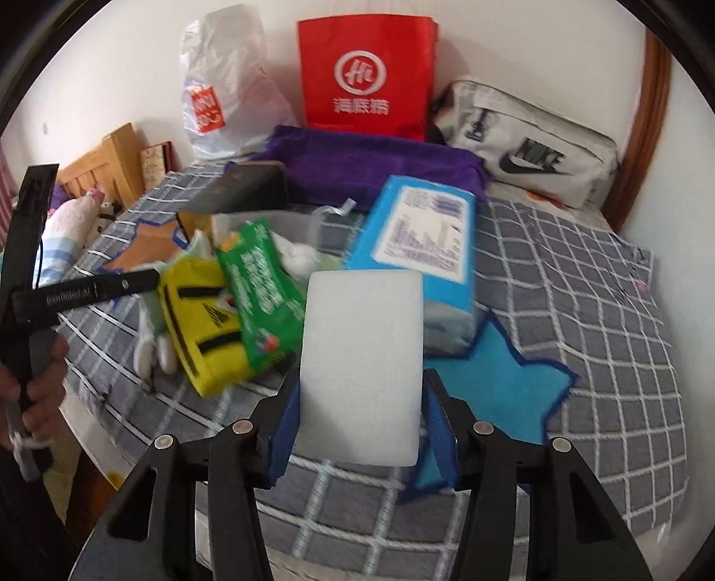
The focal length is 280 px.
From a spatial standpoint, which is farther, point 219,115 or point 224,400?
point 219,115

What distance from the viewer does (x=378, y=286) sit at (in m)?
0.117

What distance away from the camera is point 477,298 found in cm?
23.9

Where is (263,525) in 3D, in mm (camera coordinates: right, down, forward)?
(-62, 138, 122)

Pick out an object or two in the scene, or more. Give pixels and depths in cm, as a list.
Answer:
- pouch [201,326]: 16.9 cm
- white sponge block [362,367]: 10.5 cm

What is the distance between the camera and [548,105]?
0.304m

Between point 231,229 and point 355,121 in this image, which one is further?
point 355,121

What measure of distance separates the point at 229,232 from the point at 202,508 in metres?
0.229

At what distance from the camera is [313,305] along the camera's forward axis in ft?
0.396

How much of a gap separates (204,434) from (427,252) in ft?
0.689

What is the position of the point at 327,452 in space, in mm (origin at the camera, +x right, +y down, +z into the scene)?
(-14, 59, 98)

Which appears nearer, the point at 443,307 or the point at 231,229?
the point at 443,307

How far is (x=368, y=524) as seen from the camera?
0.416ft

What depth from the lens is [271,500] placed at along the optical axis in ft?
0.440

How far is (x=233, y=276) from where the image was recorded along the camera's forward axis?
0.203 metres

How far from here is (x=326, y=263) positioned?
0.738 feet

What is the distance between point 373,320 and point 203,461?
0.270 ft

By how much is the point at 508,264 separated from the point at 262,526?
32.1cm
